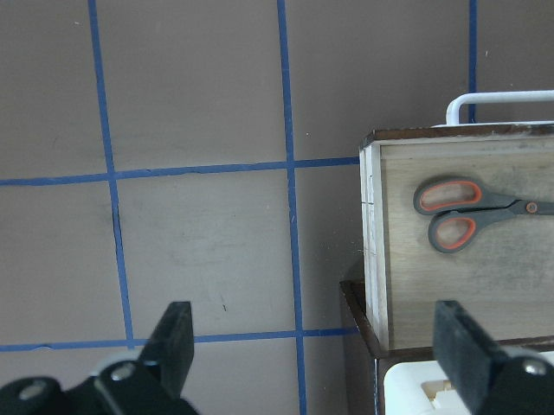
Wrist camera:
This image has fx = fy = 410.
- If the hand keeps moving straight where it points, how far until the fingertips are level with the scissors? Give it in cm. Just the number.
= 26.5
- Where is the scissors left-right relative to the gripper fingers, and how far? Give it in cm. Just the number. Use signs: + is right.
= 16.9
